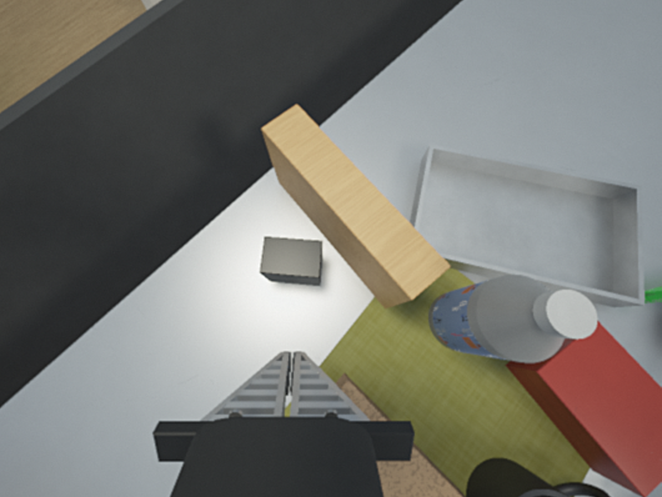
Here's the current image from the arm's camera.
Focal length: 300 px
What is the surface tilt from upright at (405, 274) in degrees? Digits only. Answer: 90
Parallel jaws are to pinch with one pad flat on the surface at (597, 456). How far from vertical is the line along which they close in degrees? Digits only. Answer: 90
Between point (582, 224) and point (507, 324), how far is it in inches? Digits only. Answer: 10
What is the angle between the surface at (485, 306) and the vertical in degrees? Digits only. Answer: 32
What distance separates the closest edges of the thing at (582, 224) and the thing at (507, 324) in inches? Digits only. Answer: 1
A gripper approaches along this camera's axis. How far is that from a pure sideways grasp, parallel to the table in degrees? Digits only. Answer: 75
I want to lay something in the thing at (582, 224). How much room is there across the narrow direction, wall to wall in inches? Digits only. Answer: 5
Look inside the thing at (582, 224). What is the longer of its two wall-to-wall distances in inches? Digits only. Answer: 9
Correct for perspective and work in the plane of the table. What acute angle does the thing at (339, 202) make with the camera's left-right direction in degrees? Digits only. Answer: 51
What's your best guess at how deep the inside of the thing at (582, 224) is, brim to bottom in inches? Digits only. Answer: 1
